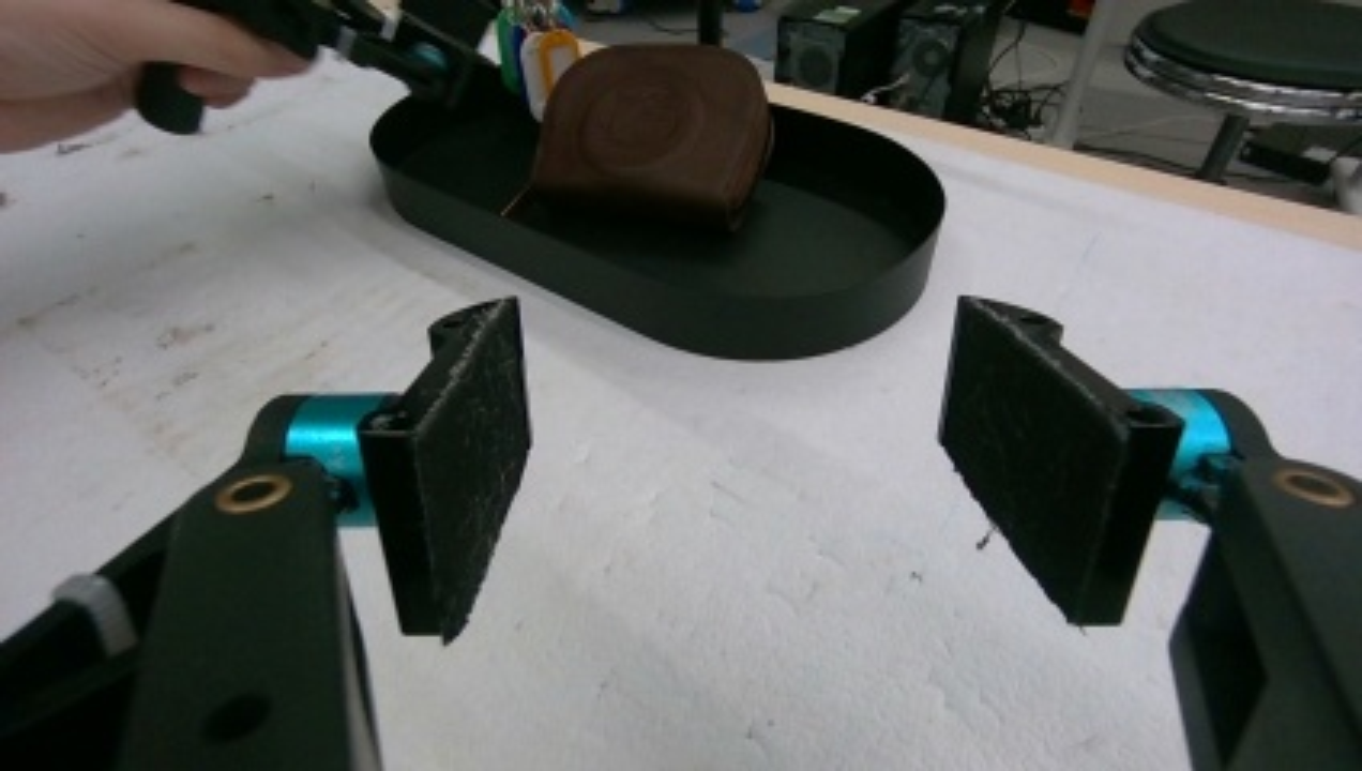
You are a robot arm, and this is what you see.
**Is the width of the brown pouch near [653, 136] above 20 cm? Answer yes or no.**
No.

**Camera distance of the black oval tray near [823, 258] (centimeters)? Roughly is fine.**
31 cm.

